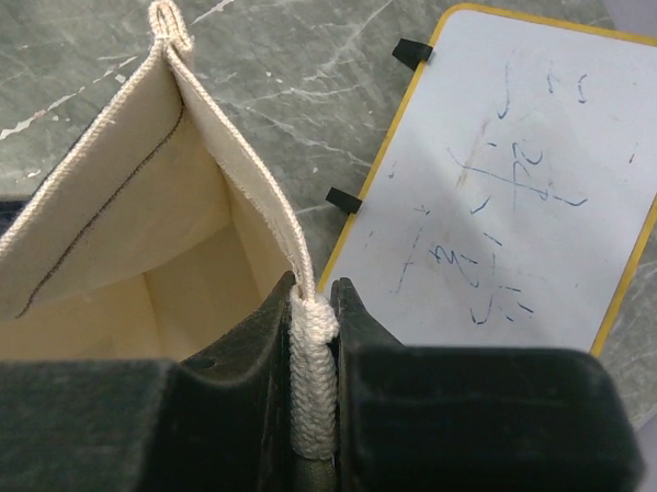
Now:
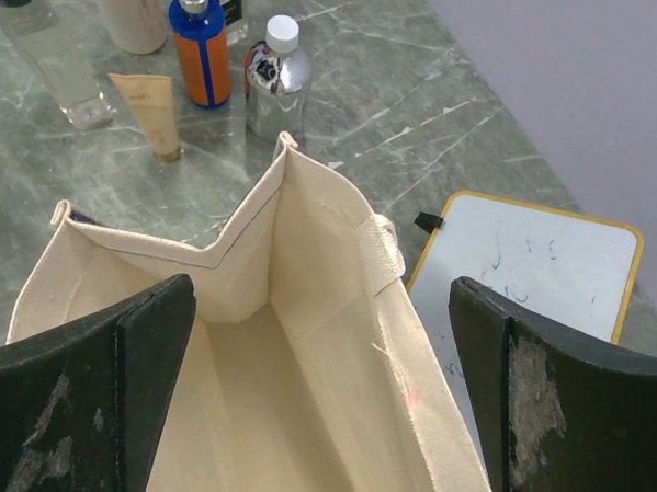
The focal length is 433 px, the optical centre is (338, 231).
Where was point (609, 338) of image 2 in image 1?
[646, 210]
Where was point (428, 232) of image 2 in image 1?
[411, 69]
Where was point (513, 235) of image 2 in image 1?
[529, 68]
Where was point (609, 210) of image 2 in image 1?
[656, 28]
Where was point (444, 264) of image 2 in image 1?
[432, 114]
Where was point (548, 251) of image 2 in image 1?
[577, 91]
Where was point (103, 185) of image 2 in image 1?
out of view
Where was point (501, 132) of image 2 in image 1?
out of view
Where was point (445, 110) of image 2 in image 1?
out of view
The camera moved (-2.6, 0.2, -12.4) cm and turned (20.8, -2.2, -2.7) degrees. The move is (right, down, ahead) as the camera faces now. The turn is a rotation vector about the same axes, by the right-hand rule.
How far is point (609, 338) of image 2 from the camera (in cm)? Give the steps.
In image 1: (646, 210)
Lens distortion: small
Corrected for the turn = (646, 210) rotated by (-20.8, 2.2, 2.7) degrees = (688, 390)
Shift in x = 688 - 609 = 79 px
Pixels from centre = 688 - 338 = 350 px
Depth = (focal length * move right - pixels from centre * move ahead) / shift = (433 * (-2.6) - 350 * (-12.4)) / 79 = (-1125.8 - (-4340)) / 79 = 3214.2 / 79 = 40.7 cm
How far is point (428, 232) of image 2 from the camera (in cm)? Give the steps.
In image 1: (411, 69)
Lens distortion: small
Corrected for the turn = (411, 69) rotated by (-20.8, 2.2, 2.7) degrees = (427, 236)
Shift in y = 236 - 232 = 4 px, too small to triangulate
Depth by eye: about 55.1 cm
